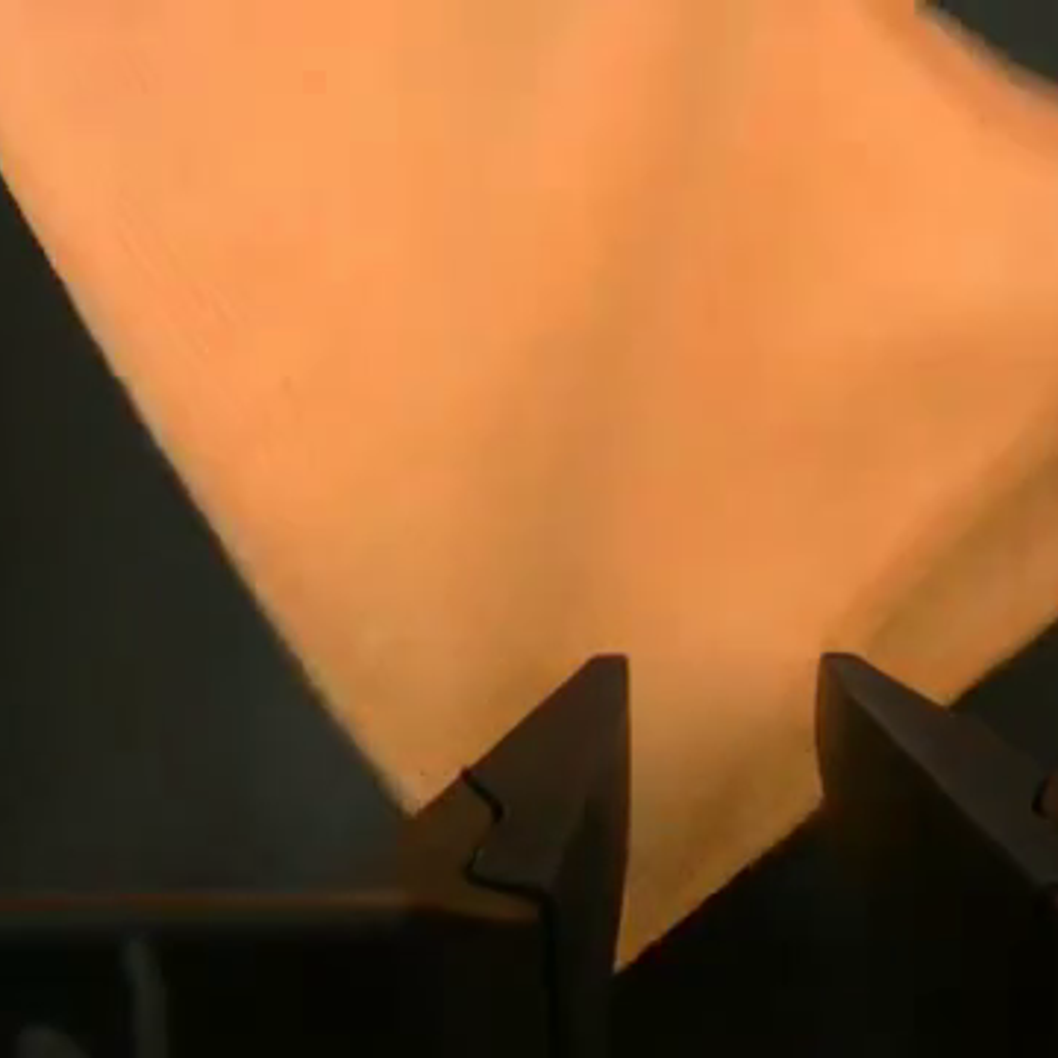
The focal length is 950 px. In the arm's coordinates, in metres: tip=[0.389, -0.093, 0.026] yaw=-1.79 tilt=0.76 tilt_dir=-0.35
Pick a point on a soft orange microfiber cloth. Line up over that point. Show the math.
Soft orange microfiber cloth: at (627, 307)
Going straight down, the gripper lands at: (705, 727)
Error right in the image ≈ -0.011 m
Error up in the image ≈ 0.059 m
Image right, in the arm's axes = (cos(yaw), sin(yaw)) = (cos(-1.79), sin(-1.79)) = (-0.217, -0.976)
Image up, in the arm's axes = (-sin(yaw), cos(yaw)) = (0.976, -0.217)
Move = error right × image right + error up × image up = -0.011 × (-0.217, -0.976) + 0.059 × (0.976, -0.217) = (0.060, -0.002) m
New position = tip + move = (0.389, -0.093) + (0.060, -0.002) = (0.449, -0.095) m
Distance to move = √(0.060² + (-0.002)²) = 0.060 m
Lined up before the move (within 0.02 m)? 0.060 ≥ 0.02, so no
